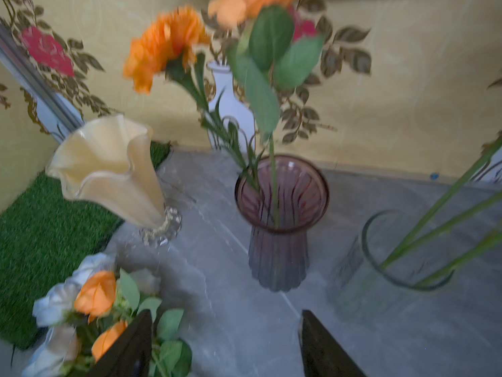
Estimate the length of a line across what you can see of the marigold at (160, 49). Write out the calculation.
Physical size ≈ 7.3 cm
Opposite edges: (123, 75), (202, 21)
Apparent size = √((202 - 123)² + (75 - 21)²) = 96 px
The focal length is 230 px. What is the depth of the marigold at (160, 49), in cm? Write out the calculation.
Distance = focal length · physical size / apparent size = 230 · 7.3 / 96 = 17.5 cm
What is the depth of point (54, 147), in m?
0.717
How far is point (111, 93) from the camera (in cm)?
58.6
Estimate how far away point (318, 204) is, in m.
0.231
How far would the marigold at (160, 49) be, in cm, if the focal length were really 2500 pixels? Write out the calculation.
Distance = focal length · physical size / apparent size = 2500 · 7.3 / 96 = 190.1 cm
